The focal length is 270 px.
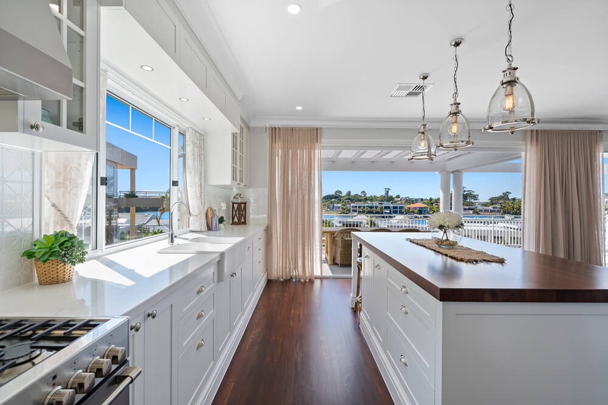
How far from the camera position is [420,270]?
1516mm

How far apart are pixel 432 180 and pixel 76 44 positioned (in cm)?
1148

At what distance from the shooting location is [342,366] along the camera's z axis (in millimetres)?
2166

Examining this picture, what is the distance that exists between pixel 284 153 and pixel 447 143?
271 centimetres

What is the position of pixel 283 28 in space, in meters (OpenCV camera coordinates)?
(-0.17, -1.43, 2.22)

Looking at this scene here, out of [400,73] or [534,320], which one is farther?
[400,73]

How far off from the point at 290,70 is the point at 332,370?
9.45 ft

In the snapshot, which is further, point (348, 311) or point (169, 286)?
point (348, 311)

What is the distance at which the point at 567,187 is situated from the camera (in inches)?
180

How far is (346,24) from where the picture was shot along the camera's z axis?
2.16 m

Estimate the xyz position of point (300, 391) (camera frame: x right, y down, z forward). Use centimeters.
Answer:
(-2, 131, 188)

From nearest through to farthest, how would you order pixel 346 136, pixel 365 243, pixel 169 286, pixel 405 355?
pixel 169 286, pixel 405 355, pixel 365 243, pixel 346 136

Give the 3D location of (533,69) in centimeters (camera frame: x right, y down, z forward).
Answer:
(241, -140, 284)

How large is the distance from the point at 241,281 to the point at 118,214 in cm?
121

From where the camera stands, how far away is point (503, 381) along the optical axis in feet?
3.98

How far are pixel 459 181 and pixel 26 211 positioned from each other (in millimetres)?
8759

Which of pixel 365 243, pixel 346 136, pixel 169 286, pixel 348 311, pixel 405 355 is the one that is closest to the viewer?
pixel 169 286

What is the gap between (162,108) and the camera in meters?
2.49

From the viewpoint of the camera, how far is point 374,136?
4699 millimetres

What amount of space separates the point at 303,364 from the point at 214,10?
9.16 feet

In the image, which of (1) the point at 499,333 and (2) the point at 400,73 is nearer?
(1) the point at 499,333

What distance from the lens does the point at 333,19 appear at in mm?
2100

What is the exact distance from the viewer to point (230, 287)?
225 cm
